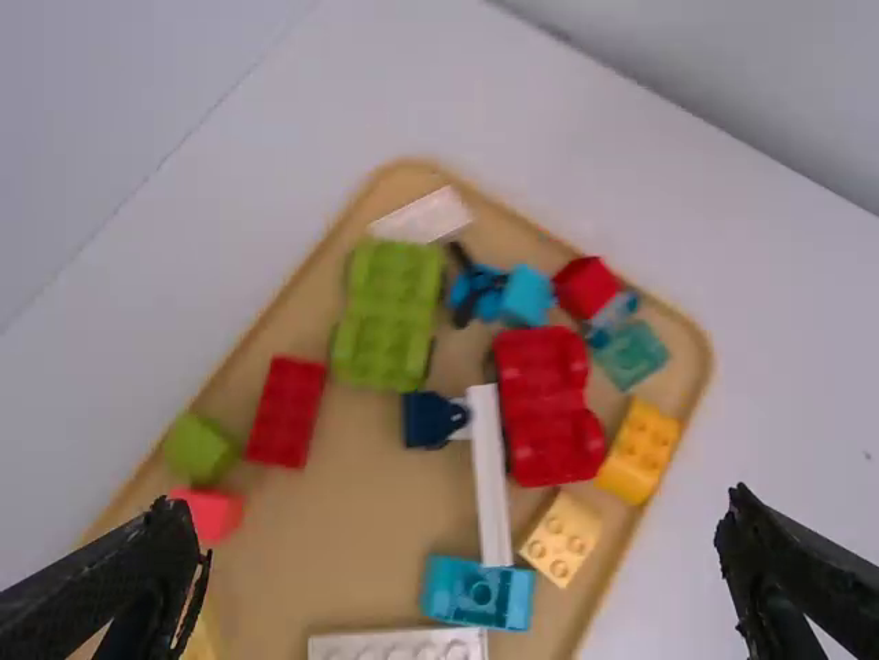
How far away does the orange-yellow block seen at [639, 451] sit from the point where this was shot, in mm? 323
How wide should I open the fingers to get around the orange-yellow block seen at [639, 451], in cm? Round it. 3
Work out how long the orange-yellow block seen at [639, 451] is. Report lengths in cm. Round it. 6
